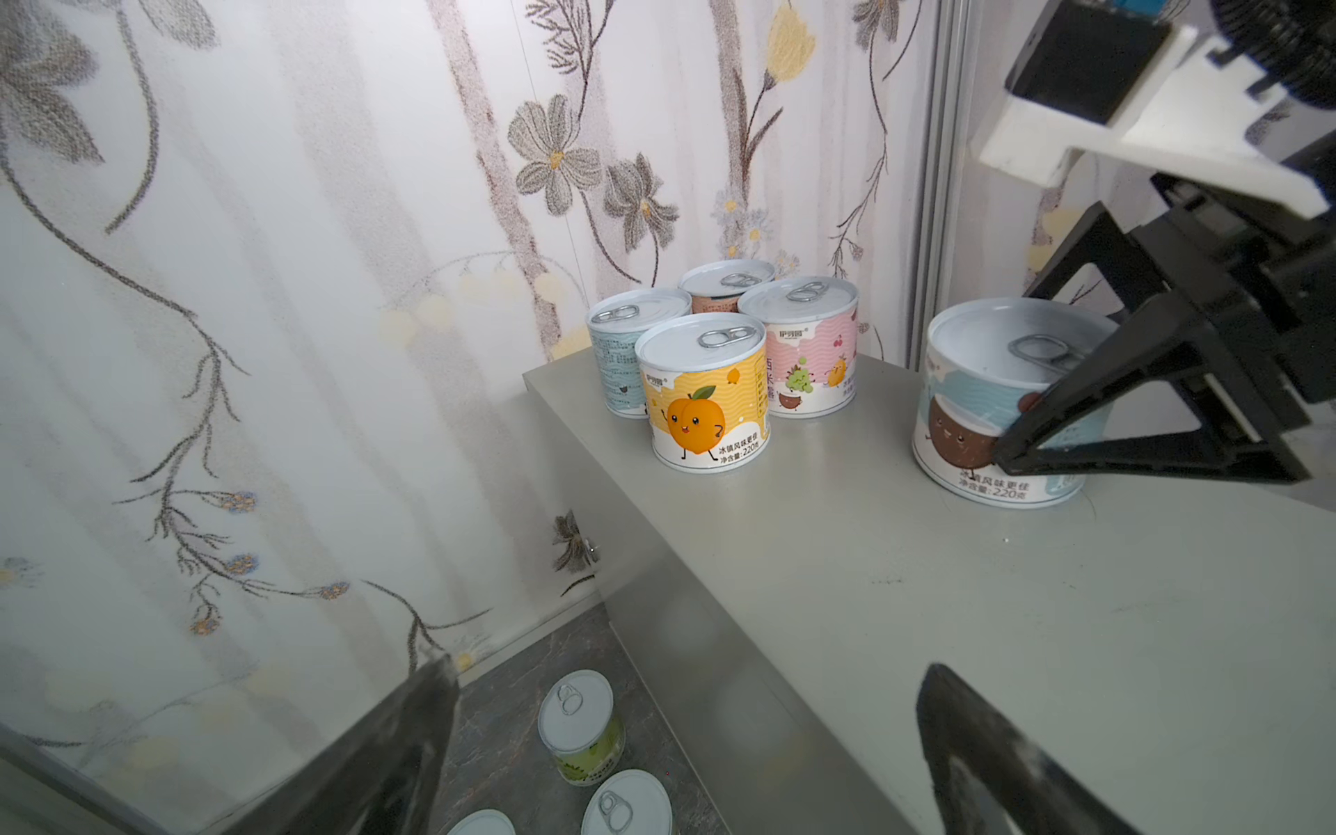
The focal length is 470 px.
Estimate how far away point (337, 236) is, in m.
0.409
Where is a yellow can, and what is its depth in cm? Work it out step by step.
Location: (702, 355)
Edge pixels: (645, 395), (767, 390)
Size in the image = sqrt((767 - 645)^2 + (395 - 390)^2) = 122 px
Physical size: about 6.7 cm
Distance from the camera = focal length * physical size / size in the image = 470 * 6.7 / 122 = 25.8 cm
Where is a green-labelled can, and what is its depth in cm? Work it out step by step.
Location: (582, 732)
Edge pixels: (542, 741), (619, 717)
Size in the image = sqrt((619 - 542)^2 + (741 - 717)^2) = 81 px
Physical size: about 7.5 cm
Distance from the camera = focal length * physical size / size in the image = 470 * 7.5 / 81 = 43.5 cm
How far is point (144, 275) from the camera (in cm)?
35.4
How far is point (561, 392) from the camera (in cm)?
37.7
